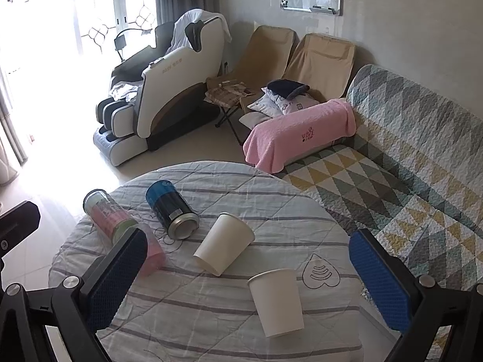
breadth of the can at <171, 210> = 0.06m
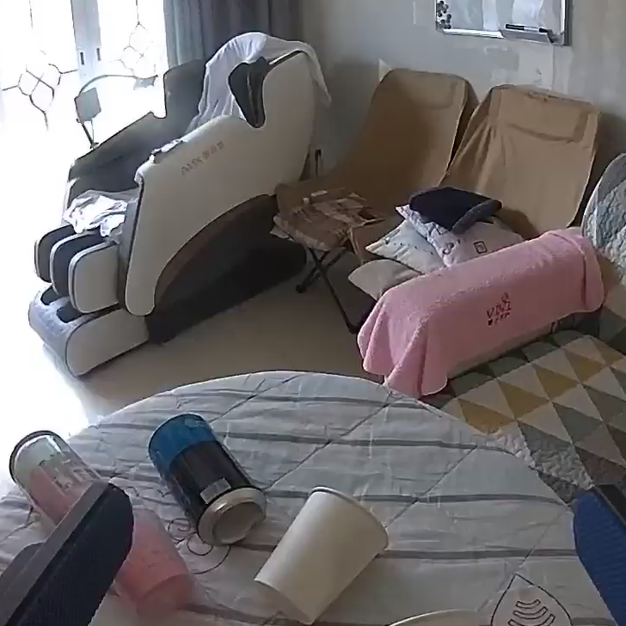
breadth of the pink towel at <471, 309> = 0.22m
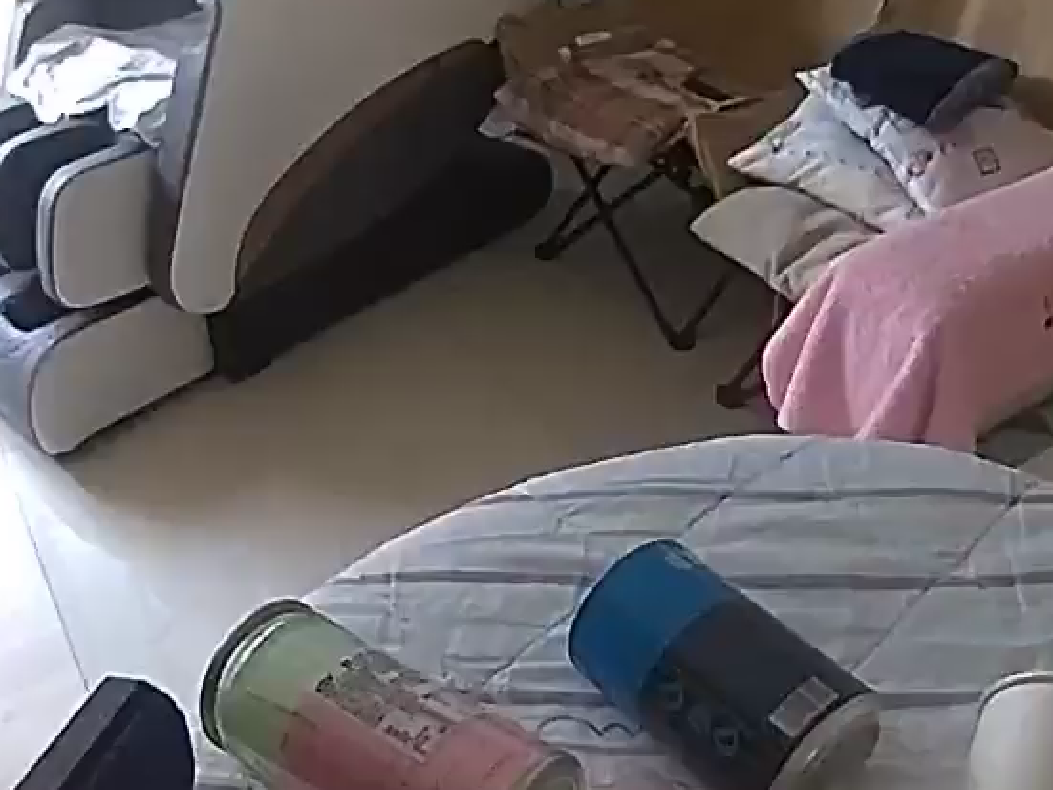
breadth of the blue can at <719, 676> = 0.07m
